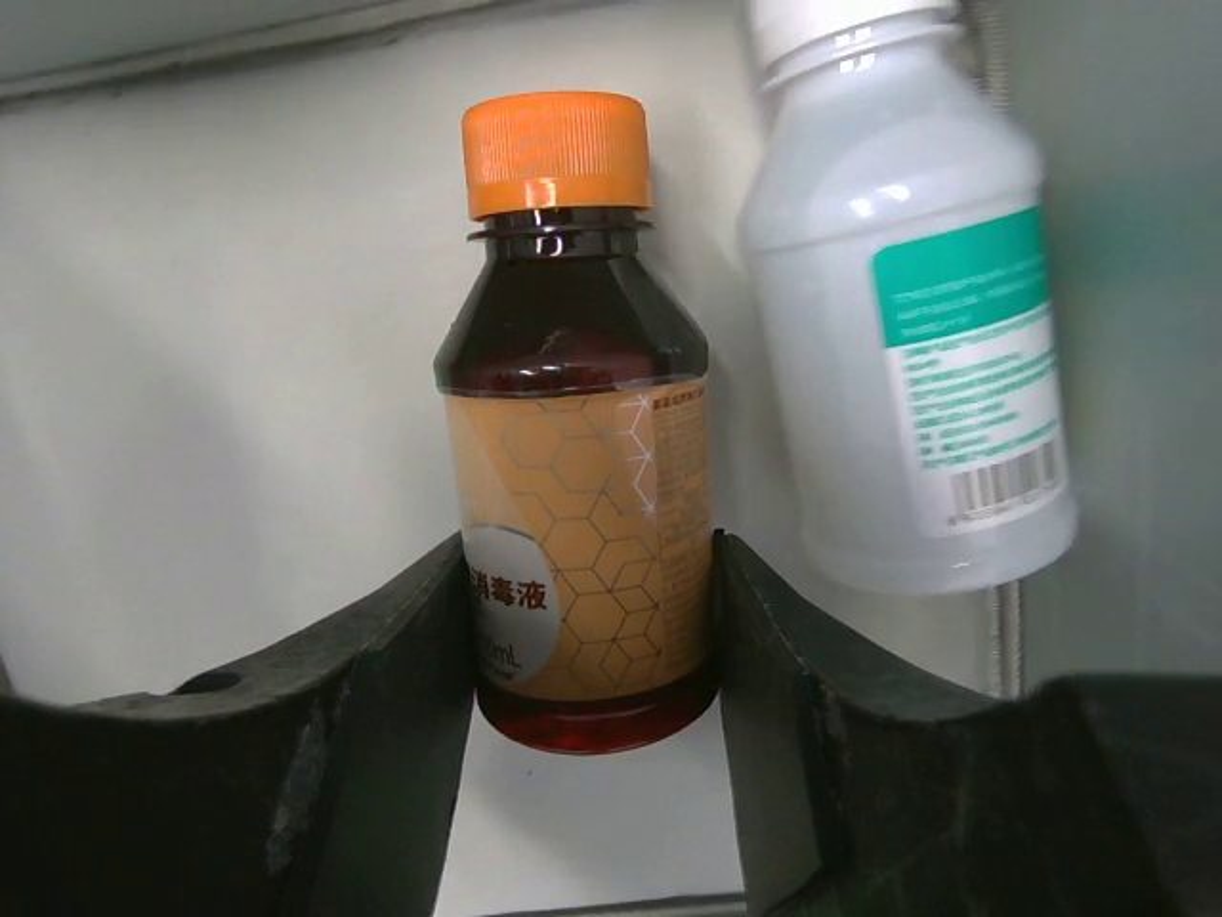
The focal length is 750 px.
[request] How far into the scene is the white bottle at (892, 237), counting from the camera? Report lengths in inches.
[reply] 4.1
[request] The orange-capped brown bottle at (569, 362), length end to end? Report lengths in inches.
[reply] 3.9
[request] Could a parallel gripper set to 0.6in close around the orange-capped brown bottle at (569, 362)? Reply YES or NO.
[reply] NO
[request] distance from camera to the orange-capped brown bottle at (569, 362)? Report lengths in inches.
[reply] 4.2
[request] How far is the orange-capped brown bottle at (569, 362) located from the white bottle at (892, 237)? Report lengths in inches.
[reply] 1.9
